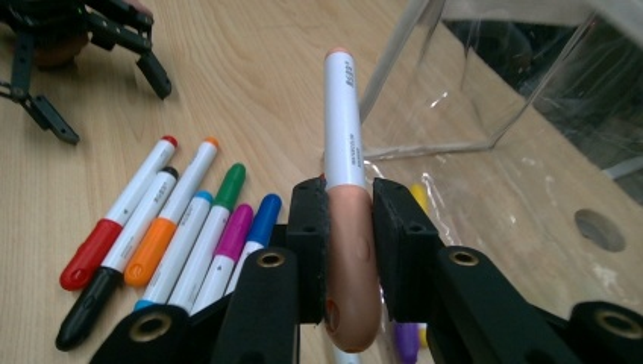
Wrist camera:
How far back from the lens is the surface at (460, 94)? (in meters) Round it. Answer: 0.42 meters
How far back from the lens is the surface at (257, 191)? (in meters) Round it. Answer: 0.28 meters
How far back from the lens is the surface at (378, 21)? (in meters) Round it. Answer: 0.51 meters
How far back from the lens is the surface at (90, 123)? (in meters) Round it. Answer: 0.29 meters
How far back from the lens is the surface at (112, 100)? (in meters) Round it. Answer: 0.31 meters
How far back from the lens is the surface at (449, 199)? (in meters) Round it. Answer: 0.32 meters
